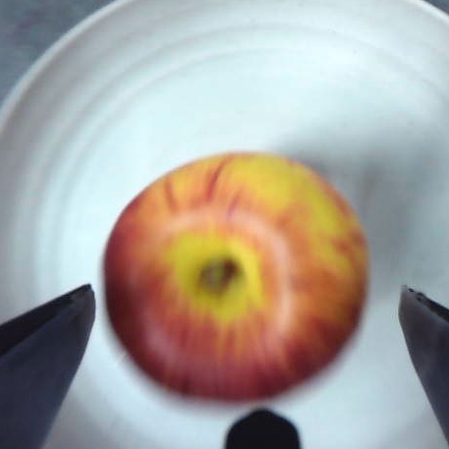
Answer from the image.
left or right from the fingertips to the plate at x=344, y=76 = right
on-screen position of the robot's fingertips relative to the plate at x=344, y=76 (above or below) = below
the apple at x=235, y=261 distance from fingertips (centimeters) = 4.2
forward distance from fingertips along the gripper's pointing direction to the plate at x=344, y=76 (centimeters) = 5.7
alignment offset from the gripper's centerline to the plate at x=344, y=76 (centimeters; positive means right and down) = [3.3, -6.0]
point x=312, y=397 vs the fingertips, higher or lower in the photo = lower
